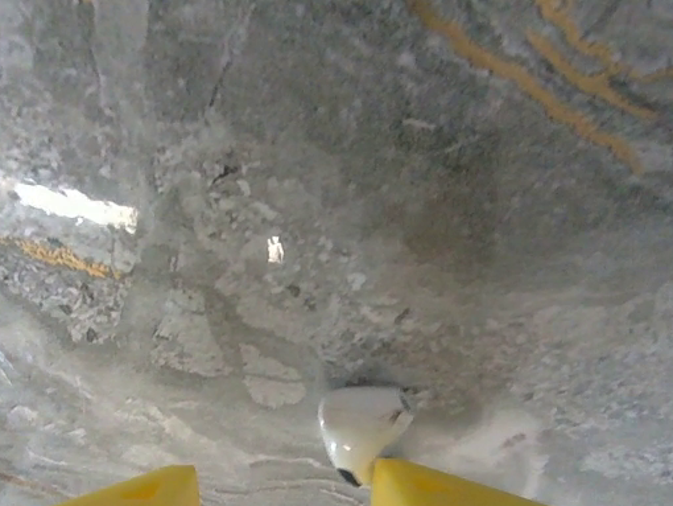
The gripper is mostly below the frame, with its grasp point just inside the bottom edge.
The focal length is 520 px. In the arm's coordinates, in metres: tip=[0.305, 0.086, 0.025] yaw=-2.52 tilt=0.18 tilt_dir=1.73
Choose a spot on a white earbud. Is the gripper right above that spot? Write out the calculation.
White earbud: pixel (362, 427)
Going straight down, the gripper lands at: (290, 425)
Offset right in the image: about 0.014 m
Offset up in the image: about 0.007 m
Image right, in the arm's axes = (cos(yaw), sin(yaw)) = (cos(-2.52), sin(-2.52)) = (-0.813, -0.582)
Image up, in the arm's axes = (-sin(yaw), cos(yaw)) = (0.582, -0.813)
Move = offset right * image right + offset up * image up = 0.014 * (-0.813, -0.582) + 0.007 * (0.582, -0.813) = (-0.007, -0.014) m
New position = tip + move = (0.305, 0.086) + (-0.007, -0.014) = (0.298, 0.072) m
Distance to move = sqrt((-0.007)^2 + (-0.014)^2) = 0.016 m
Lined up (within 0.02 m)? 0.016 < 0.02, so yes
